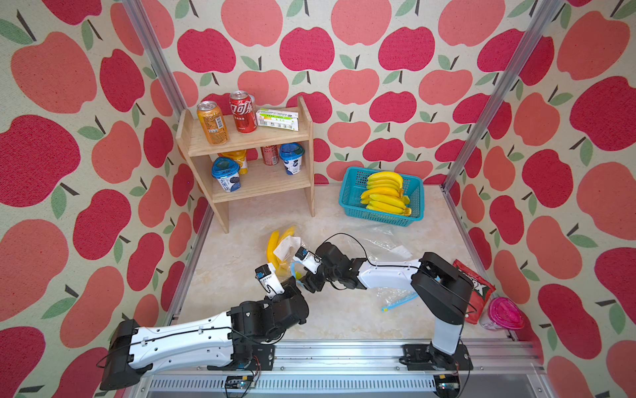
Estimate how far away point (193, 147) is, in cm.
74.4
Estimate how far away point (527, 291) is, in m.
0.78
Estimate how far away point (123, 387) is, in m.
0.48
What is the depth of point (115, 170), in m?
0.65
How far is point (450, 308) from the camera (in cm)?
47.2
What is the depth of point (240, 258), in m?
0.98
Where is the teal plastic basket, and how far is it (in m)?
(353, 182), 1.202 m
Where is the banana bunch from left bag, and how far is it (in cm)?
(384, 181), 111.3 cm
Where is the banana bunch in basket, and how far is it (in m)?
(385, 193), 1.108 m
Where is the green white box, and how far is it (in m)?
(269, 118), 0.784 m
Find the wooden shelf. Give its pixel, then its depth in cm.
(261, 180), 97.4 cm
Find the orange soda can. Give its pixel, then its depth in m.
(211, 115), 0.668 m
